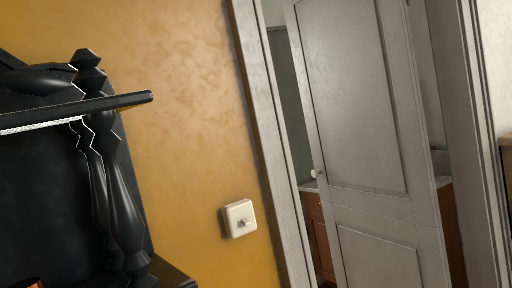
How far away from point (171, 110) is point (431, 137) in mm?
2048

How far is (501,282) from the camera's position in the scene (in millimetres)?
1439

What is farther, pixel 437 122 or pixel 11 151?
pixel 437 122

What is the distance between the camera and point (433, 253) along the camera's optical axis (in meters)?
1.594

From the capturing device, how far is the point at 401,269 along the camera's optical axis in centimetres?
178.2

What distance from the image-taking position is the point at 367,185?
185.2 cm

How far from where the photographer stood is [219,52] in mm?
877

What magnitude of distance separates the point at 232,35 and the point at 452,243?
208.9 cm

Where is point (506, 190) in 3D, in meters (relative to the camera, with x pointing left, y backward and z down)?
(-0.916, -1.489, 0.170)

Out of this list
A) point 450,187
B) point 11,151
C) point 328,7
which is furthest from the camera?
point 450,187

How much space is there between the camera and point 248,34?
35.57 inches

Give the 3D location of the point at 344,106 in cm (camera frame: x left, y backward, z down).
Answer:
(-40.5, -186.4, -17.2)

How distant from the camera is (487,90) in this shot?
1388 mm

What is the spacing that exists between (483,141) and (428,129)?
3.653 ft

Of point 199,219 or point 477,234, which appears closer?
point 199,219

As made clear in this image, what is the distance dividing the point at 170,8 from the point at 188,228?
1.470 feet

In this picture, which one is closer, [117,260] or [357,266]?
[117,260]

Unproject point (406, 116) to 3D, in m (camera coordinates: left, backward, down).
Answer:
(-0.573, -1.551, -0.105)

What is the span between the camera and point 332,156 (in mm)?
2040

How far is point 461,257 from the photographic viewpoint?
2436mm

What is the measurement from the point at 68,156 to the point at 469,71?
1256mm

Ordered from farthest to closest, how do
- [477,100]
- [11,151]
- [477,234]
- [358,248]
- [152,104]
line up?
[358,248] → [477,234] → [477,100] → [152,104] → [11,151]

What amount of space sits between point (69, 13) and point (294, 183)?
0.583 m
